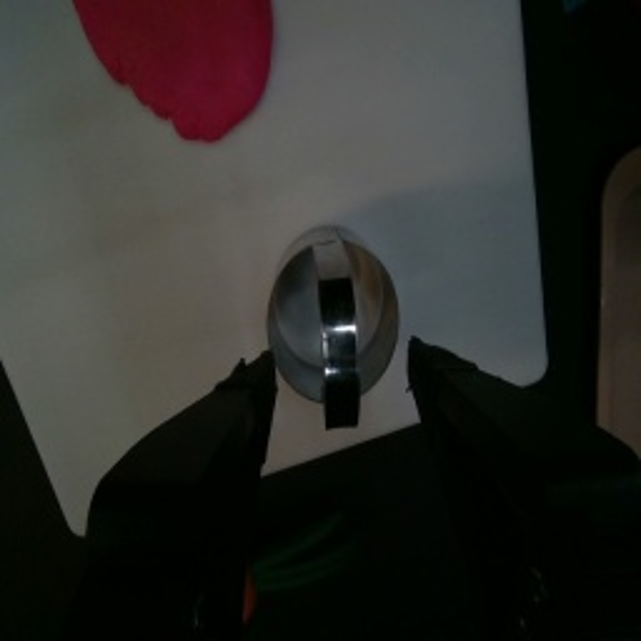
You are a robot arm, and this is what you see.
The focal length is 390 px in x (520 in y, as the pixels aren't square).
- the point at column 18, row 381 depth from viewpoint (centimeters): 19.1
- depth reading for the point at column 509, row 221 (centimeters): 18.5
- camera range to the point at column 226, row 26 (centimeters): 16.3
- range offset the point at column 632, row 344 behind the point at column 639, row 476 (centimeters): 12.4
